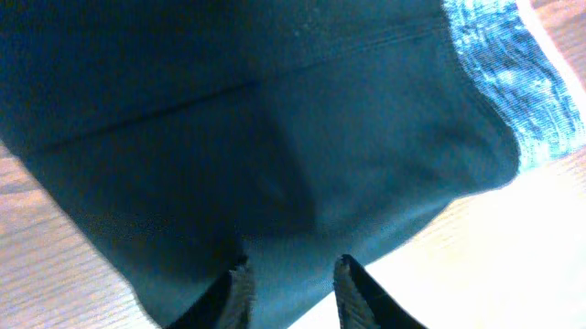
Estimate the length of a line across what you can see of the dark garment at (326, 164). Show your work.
Physical size ≈ 27.5 cm
Opposite edges: (24, 164), (517, 164)
Size in pixels = 517 - 24 = 493 px
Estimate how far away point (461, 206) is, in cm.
20.0
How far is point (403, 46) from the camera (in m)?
0.166
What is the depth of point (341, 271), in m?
0.082
